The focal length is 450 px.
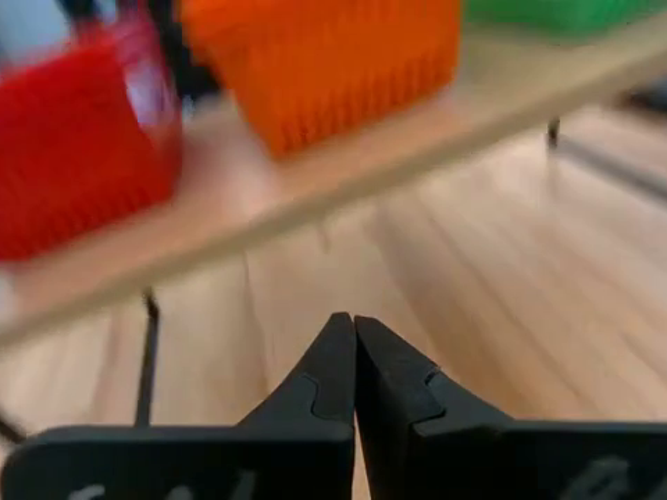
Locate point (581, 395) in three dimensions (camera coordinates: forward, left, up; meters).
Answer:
(0.233, -0.126, -0.074)

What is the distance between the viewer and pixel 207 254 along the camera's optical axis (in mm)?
181

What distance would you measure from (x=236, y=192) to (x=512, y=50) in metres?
0.15

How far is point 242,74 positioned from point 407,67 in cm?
7.1

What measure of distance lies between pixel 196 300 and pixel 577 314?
0.29 meters

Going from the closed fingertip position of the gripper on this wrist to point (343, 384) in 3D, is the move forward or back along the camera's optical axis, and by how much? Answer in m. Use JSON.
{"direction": "back", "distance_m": 0.040}

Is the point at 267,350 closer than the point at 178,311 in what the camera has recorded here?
Yes

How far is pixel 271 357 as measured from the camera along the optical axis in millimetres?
313

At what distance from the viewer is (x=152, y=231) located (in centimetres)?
19.2

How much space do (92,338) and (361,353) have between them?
1.262ft

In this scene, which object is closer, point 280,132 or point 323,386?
point 323,386

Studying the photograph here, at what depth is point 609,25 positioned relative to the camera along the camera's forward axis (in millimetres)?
210

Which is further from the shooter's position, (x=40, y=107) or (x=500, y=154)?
(x=500, y=154)

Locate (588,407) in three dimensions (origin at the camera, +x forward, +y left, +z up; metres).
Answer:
(0.227, -0.126, -0.078)

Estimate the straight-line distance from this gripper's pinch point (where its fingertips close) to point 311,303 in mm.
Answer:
239

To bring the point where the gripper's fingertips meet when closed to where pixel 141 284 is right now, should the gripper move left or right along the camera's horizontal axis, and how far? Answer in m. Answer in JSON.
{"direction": "left", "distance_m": 0.083}

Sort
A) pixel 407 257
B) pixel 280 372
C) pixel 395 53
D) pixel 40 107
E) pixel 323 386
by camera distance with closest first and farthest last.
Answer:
pixel 323 386
pixel 40 107
pixel 395 53
pixel 280 372
pixel 407 257

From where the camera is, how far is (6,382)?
377mm

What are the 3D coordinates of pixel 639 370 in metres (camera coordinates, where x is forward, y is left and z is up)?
(0.235, -0.156, -0.061)

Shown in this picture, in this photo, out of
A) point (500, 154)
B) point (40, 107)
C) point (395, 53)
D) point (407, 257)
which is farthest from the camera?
point (500, 154)

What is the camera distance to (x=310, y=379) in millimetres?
71

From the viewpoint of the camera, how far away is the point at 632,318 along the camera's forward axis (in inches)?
10.19

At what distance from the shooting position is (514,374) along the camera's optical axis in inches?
9.93

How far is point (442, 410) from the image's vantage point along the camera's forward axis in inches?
2.46

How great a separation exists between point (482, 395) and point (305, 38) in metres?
0.20

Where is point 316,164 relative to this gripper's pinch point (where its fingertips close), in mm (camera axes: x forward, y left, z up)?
(84, 13, 56)

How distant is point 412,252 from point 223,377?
0.563 ft
